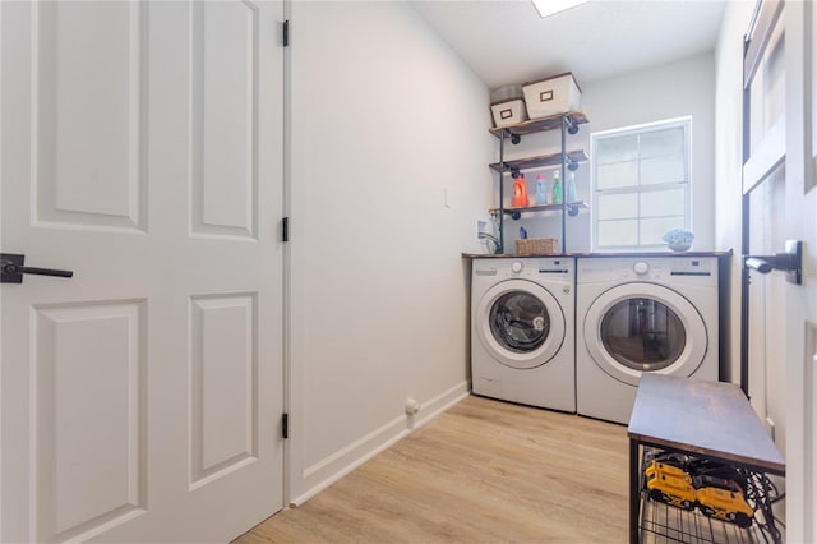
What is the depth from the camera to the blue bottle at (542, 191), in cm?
301.9
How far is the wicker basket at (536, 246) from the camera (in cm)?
279.5
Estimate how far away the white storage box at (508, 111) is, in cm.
302.1
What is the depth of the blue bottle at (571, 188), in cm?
292.6
